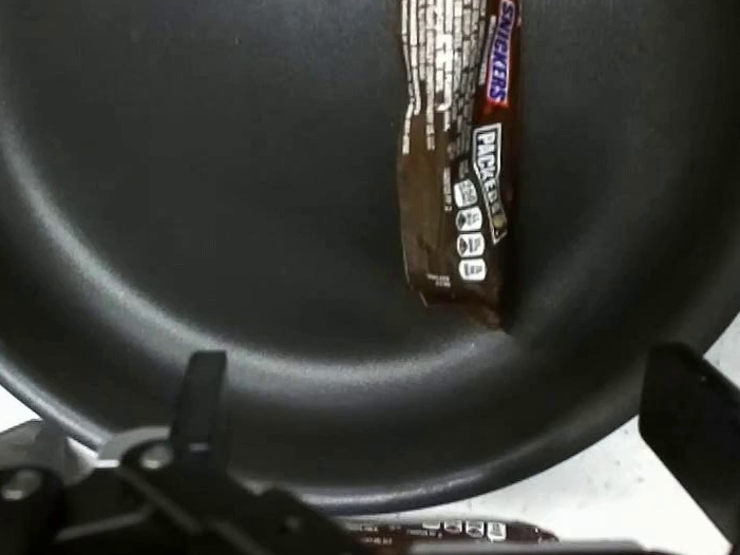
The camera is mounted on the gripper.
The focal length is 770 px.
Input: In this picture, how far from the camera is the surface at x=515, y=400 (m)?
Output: Approx. 0.259 metres.
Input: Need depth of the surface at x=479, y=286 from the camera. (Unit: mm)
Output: Approx. 250 millimetres.
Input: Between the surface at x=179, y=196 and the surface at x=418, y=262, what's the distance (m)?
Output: Approx. 0.093 metres.
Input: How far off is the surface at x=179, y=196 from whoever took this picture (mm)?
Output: Approx. 279 millimetres.
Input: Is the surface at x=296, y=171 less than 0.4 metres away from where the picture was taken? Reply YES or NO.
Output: YES.
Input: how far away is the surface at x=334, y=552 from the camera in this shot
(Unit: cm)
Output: Approx. 8.5 centimetres.
